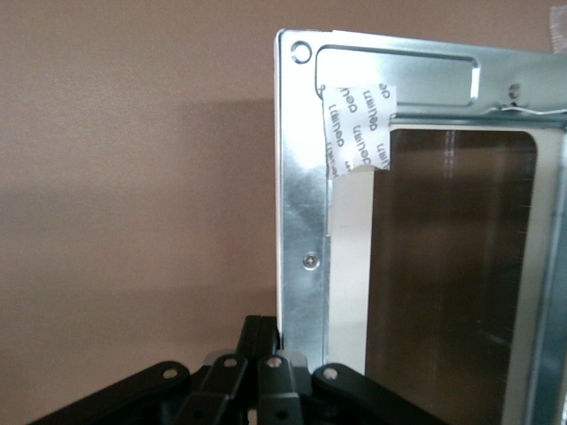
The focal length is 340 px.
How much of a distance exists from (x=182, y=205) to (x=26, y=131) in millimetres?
105

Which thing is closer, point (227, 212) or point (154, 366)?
point (154, 366)

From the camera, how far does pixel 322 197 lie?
0.121m

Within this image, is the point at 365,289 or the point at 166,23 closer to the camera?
the point at 365,289

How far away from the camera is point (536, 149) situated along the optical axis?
0.151 m

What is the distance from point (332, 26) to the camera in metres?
0.198

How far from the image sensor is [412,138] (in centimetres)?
14.3

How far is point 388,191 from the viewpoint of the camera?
154 millimetres

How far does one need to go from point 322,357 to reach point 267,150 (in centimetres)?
12.6

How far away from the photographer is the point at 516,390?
0.176m

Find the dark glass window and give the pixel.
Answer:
[444,266]

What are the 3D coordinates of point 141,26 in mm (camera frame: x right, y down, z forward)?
(-86, -110, 198)

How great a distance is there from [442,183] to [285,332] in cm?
9.7

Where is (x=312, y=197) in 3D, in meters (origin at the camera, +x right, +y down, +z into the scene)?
(0.009, -0.006, 0.121)

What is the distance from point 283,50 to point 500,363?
185 mm

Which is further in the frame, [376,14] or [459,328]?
[376,14]

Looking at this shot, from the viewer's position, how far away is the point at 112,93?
0.671 feet

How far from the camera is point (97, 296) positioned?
22.8 cm
